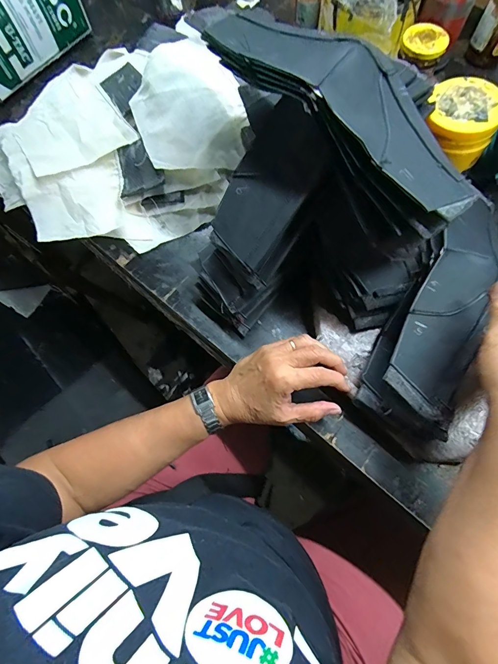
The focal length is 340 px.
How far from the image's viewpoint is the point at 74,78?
552 millimetres

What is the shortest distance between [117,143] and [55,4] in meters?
0.309

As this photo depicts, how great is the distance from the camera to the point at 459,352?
0.347 metres

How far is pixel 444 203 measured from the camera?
0.294 m

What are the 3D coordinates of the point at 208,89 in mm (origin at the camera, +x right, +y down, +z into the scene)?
(-56, -337, 473)

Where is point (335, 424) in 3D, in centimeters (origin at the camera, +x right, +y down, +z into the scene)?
(9.9, 10.6, 38.8)

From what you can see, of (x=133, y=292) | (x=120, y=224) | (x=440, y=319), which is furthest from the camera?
(x=133, y=292)

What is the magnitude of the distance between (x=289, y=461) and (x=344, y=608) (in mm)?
619

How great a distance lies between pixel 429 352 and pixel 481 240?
0.539 ft

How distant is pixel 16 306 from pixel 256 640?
2.485ft

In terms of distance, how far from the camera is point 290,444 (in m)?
1.048

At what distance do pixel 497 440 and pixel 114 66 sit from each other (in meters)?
0.758

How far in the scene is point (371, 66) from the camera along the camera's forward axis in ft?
0.947

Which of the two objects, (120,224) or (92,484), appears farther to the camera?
(120,224)

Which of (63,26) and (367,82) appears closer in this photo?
(367,82)

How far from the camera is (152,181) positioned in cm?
47.7

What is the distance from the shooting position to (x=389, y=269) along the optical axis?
1.237ft

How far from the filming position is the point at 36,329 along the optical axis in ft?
2.352

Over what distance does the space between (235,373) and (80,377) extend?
408mm

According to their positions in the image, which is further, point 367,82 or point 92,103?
point 92,103

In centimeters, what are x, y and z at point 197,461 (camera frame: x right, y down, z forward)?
(-7.5, 18.9, 49.8)

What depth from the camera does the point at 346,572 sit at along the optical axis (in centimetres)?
46.1

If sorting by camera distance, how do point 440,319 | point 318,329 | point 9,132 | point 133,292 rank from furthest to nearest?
point 133,292 > point 9,132 > point 318,329 > point 440,319
